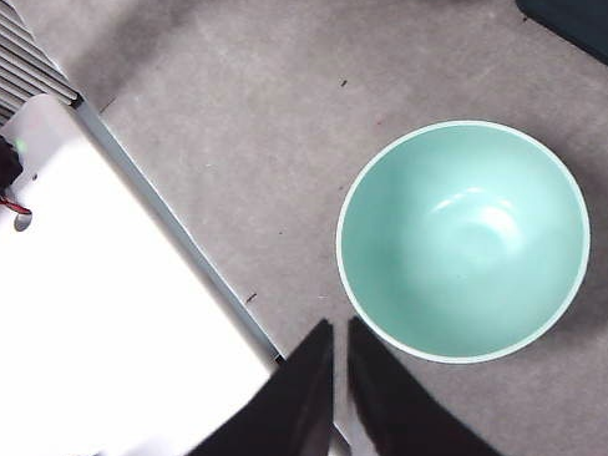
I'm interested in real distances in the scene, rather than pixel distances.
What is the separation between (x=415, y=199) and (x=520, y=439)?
5.34 inches

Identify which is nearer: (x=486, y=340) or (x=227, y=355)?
(x=486, y=340)

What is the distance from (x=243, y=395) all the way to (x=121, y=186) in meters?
0.191

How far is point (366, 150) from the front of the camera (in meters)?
0.360

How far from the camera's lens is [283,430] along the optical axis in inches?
3.14

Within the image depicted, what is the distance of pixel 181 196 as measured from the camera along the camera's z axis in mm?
412

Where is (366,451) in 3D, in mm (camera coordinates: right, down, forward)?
(11, 37, 95)

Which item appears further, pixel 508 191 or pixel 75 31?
pixel 75 31

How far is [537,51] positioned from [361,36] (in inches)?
4.67

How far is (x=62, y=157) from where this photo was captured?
1.557ft

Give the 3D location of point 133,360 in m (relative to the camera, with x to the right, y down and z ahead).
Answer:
(-0.113, 0.088, 0.388)

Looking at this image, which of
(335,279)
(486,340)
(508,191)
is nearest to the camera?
(486,340)

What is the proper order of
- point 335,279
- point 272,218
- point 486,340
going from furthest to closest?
point 272,218 → point 335,279 → point 486,340

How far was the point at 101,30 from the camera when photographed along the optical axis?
19.75 inches

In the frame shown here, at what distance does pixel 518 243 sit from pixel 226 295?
0.616 ft

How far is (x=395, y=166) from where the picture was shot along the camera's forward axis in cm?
30.8

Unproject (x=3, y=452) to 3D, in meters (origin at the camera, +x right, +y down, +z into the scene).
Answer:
(-0.209, 0.157, 0.414)

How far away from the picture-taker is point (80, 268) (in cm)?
43.1

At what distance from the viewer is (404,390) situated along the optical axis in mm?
89

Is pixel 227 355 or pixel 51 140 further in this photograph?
pixel 51 140

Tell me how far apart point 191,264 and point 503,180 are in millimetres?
214

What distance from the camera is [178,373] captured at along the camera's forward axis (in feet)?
1.215

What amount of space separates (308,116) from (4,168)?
10.79 inches
